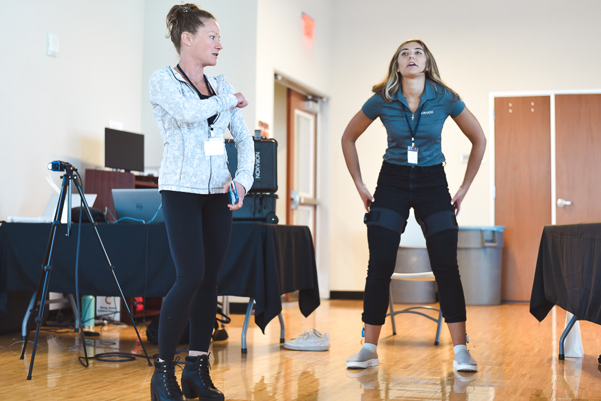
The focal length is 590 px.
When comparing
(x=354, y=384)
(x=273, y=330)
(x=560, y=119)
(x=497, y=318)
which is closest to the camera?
(x=354, y=384)

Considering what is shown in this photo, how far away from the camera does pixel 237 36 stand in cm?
506

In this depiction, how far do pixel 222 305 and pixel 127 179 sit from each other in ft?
4.06

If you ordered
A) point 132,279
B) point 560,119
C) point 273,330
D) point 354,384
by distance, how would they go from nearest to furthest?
point 354,384 → point 132,279 → point 273,330 → point 560,119

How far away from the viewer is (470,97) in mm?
6262

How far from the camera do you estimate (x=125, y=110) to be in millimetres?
5180

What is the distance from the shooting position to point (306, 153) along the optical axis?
6.31 metres

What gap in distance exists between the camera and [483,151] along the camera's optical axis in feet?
8.98

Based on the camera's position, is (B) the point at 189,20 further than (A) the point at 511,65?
No

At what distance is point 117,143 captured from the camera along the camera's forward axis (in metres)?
4.57

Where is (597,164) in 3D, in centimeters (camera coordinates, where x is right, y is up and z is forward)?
(304, 37, 600)

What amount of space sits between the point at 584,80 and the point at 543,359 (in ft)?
13.6

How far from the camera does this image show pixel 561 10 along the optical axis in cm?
611

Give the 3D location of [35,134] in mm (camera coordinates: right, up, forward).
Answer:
(-1855, 464, 4109)

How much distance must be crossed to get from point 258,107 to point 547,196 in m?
3.19

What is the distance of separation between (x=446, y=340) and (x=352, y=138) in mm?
1520

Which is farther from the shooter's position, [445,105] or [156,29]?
[156,29]

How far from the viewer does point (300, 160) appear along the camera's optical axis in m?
6.21

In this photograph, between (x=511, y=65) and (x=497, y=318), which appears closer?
(x=497, y=318)

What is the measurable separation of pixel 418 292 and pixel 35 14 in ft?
13.6

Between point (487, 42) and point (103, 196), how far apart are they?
4275mm

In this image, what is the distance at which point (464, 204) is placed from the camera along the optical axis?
6.17 meters

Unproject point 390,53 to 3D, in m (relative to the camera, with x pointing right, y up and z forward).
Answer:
(0.98, 1.61, 6.38)
